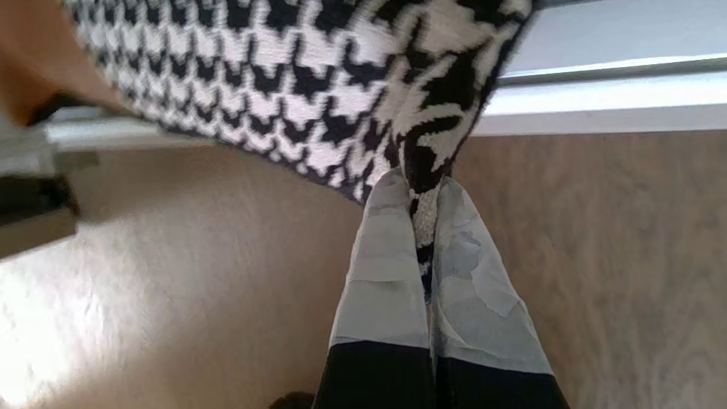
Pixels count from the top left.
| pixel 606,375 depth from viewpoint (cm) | 36.5 |
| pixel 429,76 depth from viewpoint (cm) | 12.2 |
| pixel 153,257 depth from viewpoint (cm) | 61.9 |
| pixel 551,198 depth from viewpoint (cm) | 34.4 |
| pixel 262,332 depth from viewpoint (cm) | 55.8 |
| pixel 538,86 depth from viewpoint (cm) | 26.5 |
